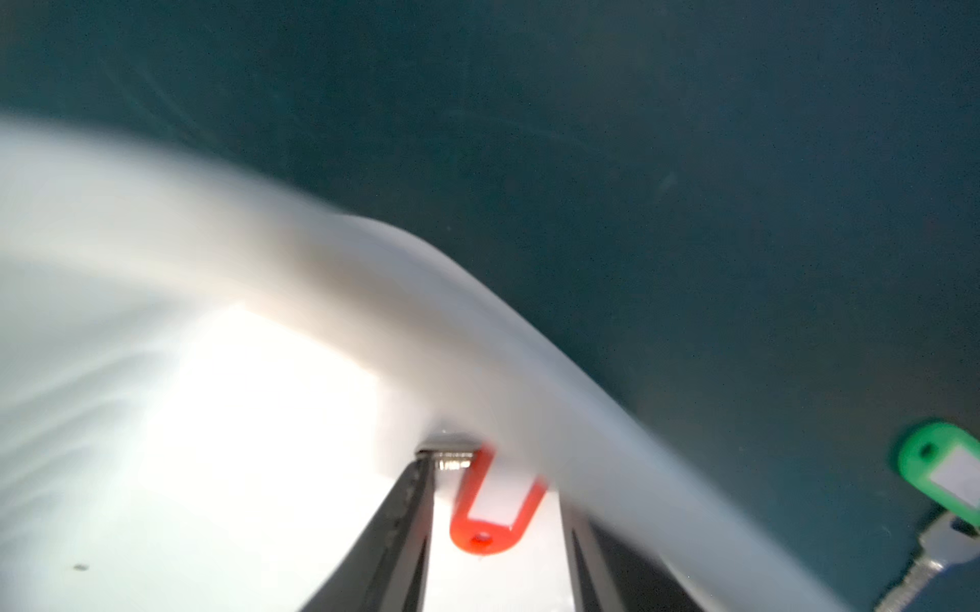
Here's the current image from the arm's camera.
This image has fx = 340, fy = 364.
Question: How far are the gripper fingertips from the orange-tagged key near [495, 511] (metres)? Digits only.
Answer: 0.004

